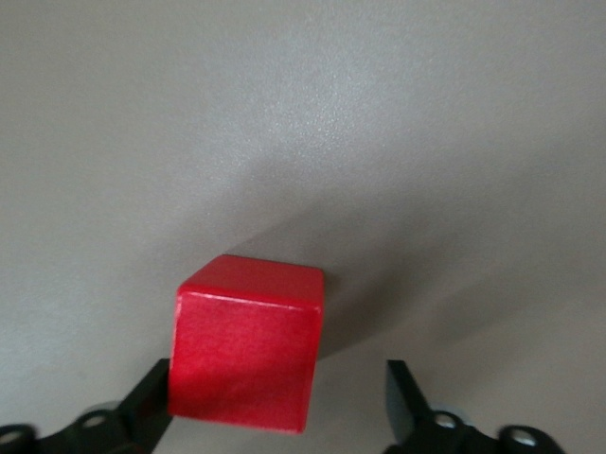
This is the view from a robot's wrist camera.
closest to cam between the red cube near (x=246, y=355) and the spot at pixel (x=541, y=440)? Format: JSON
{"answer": "spot at pixel (x=541, y=440)"}
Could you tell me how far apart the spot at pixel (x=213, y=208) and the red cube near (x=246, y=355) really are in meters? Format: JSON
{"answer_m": 0.07}
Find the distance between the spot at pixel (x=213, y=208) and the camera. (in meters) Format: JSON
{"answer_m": 0.16}
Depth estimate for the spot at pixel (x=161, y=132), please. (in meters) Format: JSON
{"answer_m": 0.16}
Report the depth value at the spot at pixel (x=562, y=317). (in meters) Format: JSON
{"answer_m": 0.16}
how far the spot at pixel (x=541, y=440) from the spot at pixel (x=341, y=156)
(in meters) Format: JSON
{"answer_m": 0.11}
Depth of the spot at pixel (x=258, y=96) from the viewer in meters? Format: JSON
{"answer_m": 0.15}
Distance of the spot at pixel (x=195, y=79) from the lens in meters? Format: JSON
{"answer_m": 0.15}
